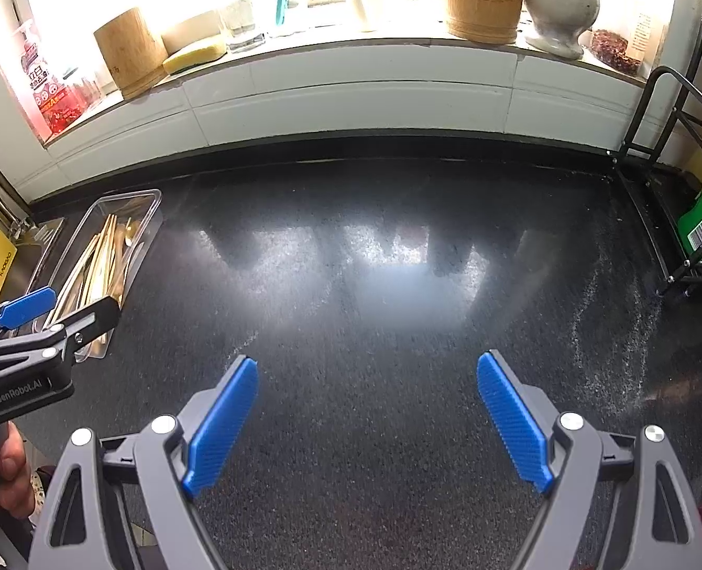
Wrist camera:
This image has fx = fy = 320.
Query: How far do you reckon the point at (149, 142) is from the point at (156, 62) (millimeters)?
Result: 151mm
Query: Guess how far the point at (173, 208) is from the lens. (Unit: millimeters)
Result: 445mm
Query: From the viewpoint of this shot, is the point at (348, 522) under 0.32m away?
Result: yes
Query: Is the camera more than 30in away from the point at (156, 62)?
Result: no
